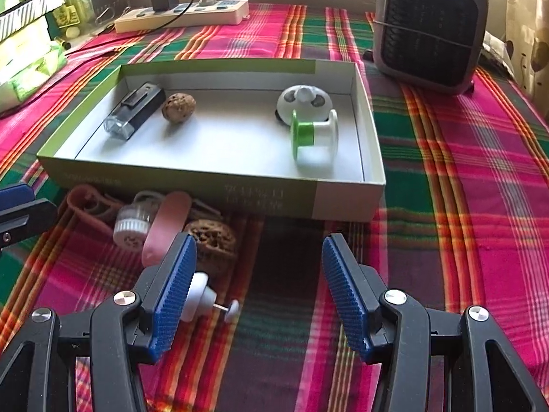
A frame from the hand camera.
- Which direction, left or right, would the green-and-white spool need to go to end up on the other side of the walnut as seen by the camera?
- Left.
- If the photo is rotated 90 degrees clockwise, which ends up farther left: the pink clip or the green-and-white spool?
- The pink clip.
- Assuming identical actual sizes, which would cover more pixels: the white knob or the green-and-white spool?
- The white knob.
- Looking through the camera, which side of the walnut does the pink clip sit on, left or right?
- Left.
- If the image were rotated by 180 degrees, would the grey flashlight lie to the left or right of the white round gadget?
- Right.
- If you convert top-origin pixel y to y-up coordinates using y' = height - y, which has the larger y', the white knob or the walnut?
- The walnut.
